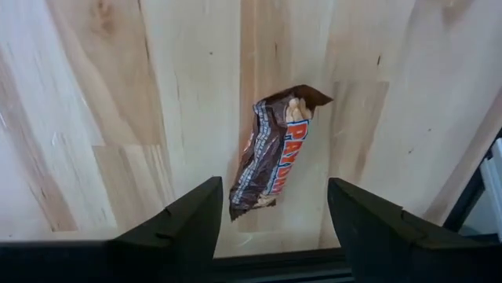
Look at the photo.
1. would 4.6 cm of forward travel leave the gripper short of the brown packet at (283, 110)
No
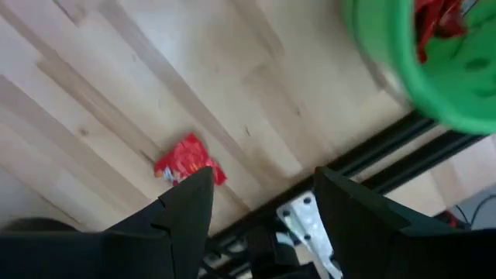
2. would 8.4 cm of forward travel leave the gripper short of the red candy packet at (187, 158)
Yes
